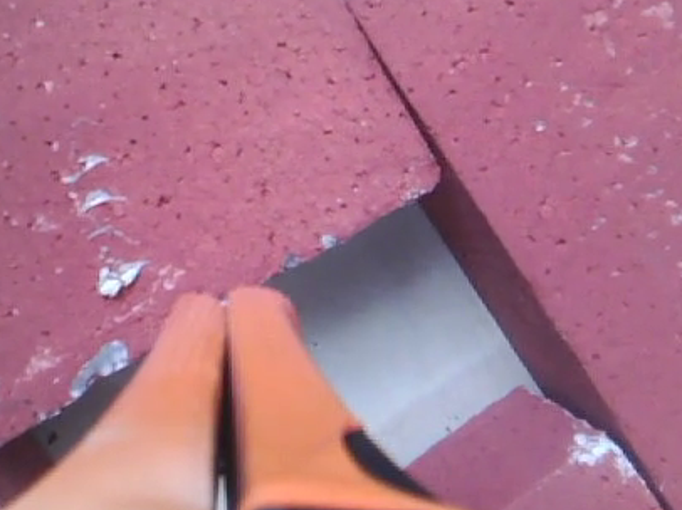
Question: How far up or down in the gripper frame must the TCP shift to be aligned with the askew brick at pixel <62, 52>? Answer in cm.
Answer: up: 2.4 centimeters

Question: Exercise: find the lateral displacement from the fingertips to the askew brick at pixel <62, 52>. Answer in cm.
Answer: left: 3.7 centimeters

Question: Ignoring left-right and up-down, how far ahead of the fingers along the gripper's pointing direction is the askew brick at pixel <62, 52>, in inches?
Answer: 3.1 inches

